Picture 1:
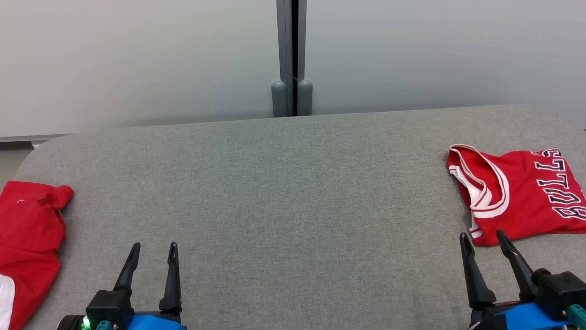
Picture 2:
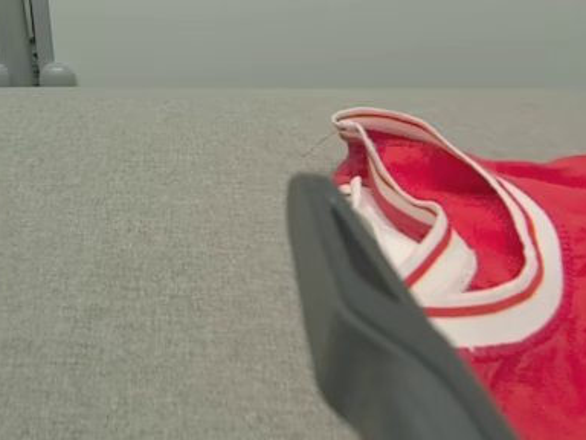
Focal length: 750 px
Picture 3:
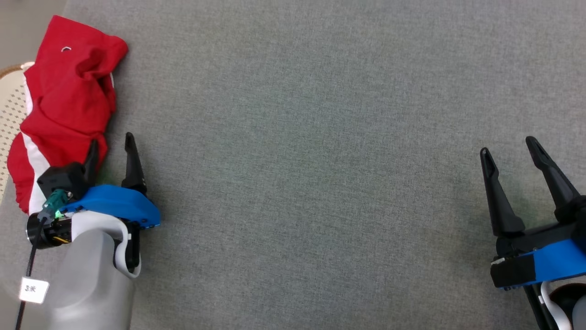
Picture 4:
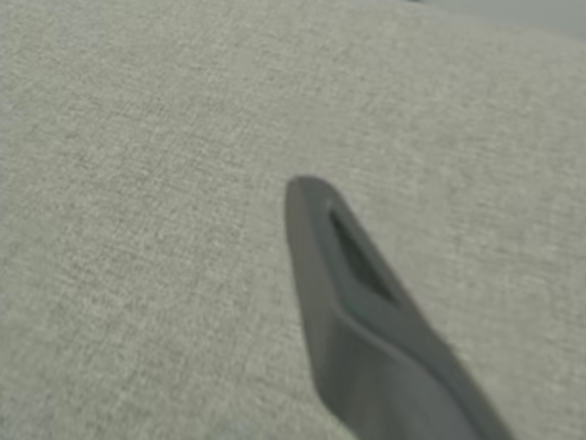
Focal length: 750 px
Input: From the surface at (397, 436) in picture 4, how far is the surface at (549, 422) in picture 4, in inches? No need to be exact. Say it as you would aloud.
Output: four inches
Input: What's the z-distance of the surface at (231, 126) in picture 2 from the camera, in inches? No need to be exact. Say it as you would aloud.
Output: seventeen inches
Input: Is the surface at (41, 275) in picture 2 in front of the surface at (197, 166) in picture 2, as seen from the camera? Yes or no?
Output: yes
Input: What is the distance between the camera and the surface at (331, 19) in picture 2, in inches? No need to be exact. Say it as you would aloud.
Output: twenty-nine inches
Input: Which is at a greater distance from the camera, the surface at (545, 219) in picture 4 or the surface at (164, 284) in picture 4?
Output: the surface at (545, 219) in picture 4
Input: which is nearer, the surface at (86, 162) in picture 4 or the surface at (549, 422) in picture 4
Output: the surface at (549, 422) in picture 4
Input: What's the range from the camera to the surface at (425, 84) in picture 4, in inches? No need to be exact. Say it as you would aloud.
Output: ten inches
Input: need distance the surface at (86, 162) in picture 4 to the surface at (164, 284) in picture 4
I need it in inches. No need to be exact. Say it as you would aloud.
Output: two inches
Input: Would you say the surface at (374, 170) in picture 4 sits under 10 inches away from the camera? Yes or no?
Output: yes
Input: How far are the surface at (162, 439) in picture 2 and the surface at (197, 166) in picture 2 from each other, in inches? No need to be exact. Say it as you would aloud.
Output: seven inches
